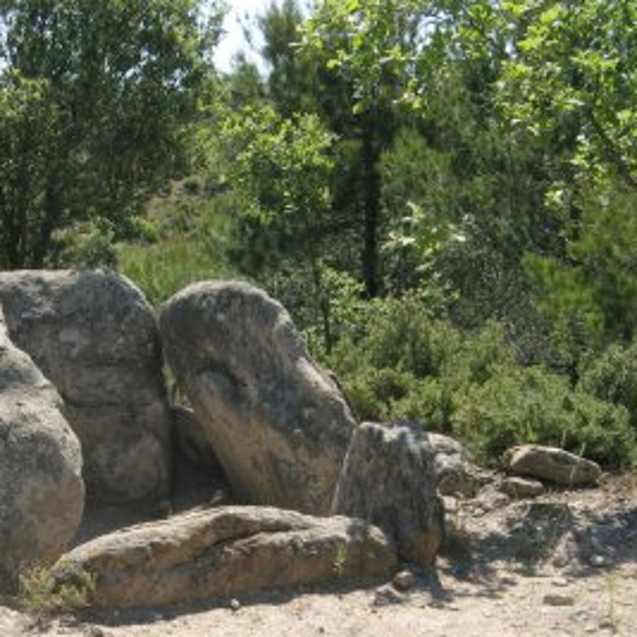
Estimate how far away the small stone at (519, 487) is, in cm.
861.7
